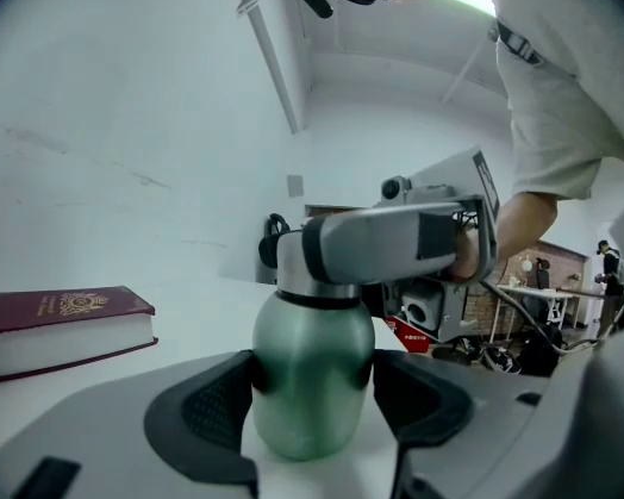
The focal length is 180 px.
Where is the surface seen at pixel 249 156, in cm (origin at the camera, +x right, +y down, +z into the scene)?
(-34.6, -52.2, 92.6)

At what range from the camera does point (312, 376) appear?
0.065 m

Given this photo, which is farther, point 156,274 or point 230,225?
point 230,225

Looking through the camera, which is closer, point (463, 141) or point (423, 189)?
point (423, 189)

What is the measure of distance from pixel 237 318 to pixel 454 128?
297.7cm

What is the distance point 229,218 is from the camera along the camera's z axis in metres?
0.797

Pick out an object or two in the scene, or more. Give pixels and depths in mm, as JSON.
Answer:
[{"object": "green travel cup", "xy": [312, 374], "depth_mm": 65}]

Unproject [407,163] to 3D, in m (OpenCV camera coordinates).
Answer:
(1.048, -0.962, 1.765)

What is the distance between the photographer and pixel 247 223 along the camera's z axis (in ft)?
3.230

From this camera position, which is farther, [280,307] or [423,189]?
[423,189]

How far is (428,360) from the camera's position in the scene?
6.1cm

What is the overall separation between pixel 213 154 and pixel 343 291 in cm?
79.8

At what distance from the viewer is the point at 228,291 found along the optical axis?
0.503m

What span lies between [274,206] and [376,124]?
1587 millimetres

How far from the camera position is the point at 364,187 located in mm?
1800

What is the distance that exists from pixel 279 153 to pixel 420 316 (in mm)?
1582

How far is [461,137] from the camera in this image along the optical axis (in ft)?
5.634

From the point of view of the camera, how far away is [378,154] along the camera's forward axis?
5.905 feet
